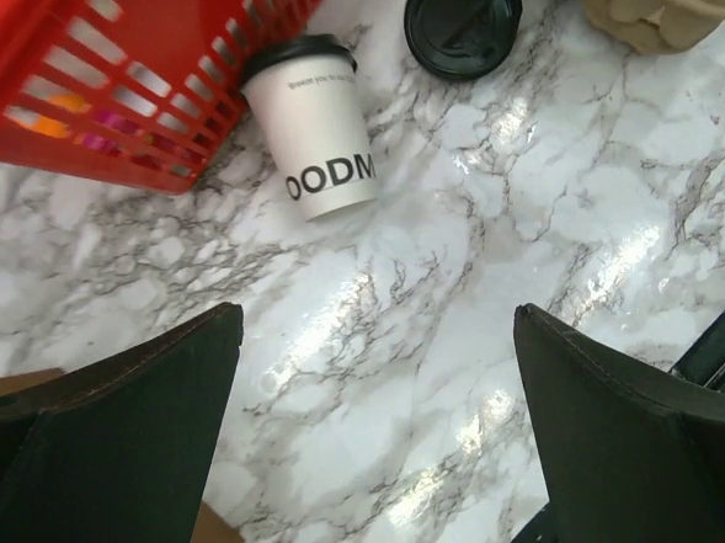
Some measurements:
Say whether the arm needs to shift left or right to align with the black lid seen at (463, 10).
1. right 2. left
1

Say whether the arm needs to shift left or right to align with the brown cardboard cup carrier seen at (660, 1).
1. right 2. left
1

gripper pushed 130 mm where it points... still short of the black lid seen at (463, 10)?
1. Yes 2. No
1

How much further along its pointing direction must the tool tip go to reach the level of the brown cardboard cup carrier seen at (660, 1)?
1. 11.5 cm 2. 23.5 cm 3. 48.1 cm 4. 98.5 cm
2

